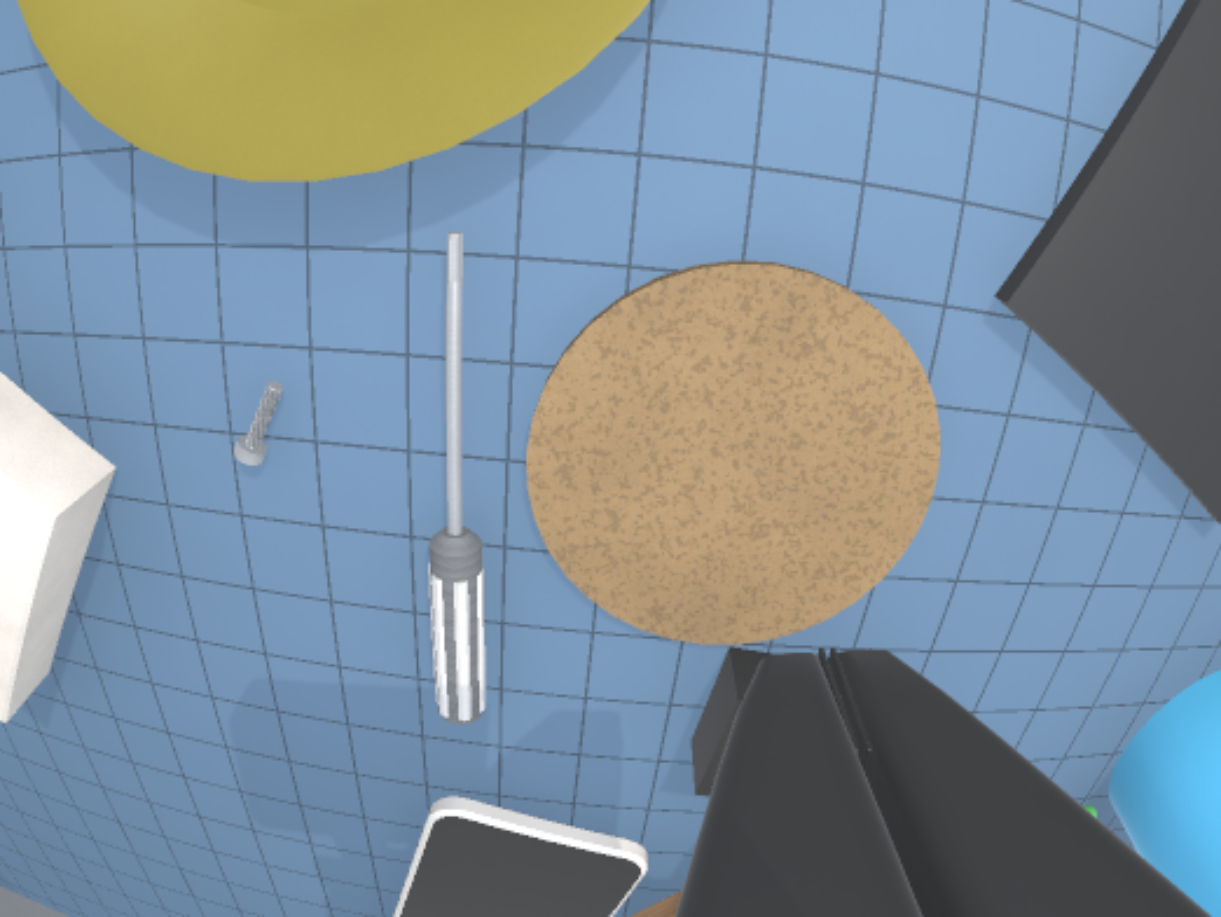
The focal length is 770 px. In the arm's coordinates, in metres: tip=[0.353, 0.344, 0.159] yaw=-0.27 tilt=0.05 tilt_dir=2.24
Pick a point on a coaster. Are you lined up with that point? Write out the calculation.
Coaster: at (733, 452)
Where the gripper would land: (742, 422)
Error right in the image ≈ -0.001 m
Error up in the image ≈ -0.007 m
Image right, in the arm's axes = (cos(yaw), sin(yaw)) = (cos(-0.27), sin(-0.27)) = (0.964, -0.267)
Image up, in the arm's axes = (-sin(yaw), cos(yaw)) = (0.267, 0.964)
Move = error right × image right + error up × image up = -0.001 × (0.964, -0.267) + (-0.007) × (0.267, 0.964) = (-0.003, -0.006) m
Goal = tip + move = (0.353, 0.344) + (-0.003, -0.006) = (0.350, 0.338) m
Distance to move = √((-0.003)² + (-0.006)²) = 0.007 m
Lined up (within 0.02 m)? 0.007 < 0.02, so yes
